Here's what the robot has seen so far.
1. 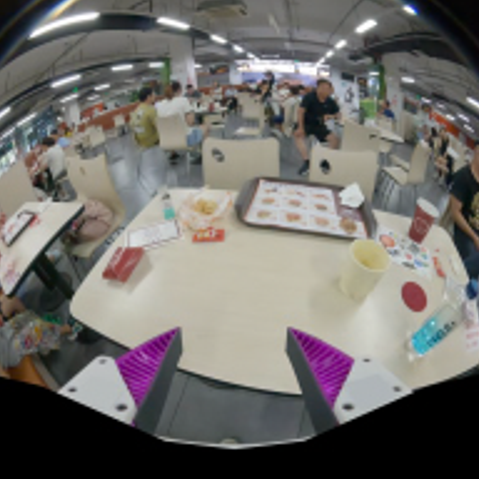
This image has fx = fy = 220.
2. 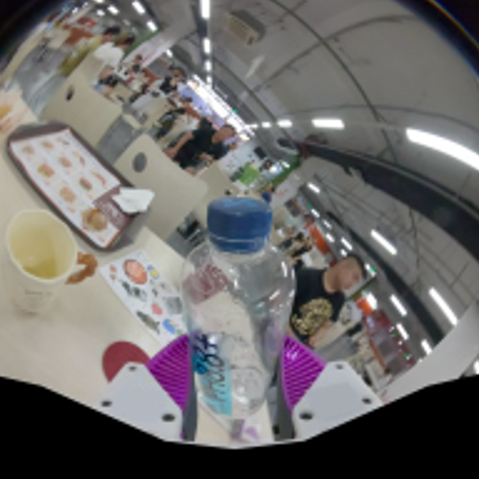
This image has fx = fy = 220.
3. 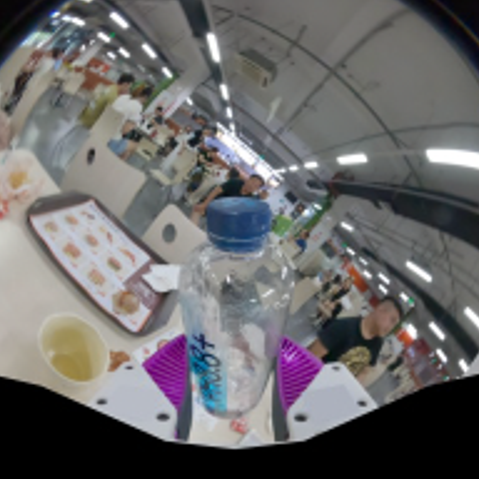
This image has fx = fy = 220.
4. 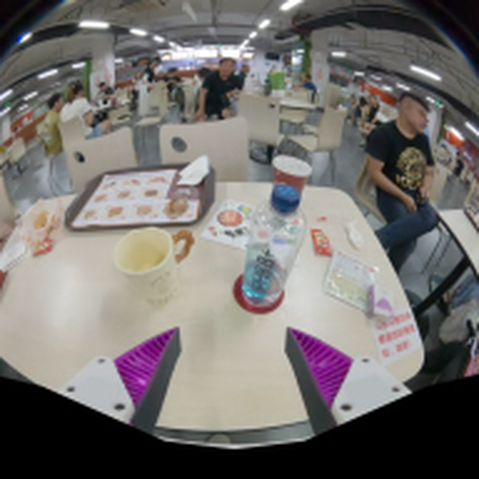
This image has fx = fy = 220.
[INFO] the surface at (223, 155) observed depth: 32.1 in
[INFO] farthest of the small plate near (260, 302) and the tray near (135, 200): the tray
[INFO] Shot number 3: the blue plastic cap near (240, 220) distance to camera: 3.3 in
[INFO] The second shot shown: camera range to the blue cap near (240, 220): 3.3 in
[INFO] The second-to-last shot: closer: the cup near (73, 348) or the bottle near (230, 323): the bottle
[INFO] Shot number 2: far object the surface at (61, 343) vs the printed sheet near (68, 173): the printed sheet near (68, 173)
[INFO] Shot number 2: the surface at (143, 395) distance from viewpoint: 2.5 in
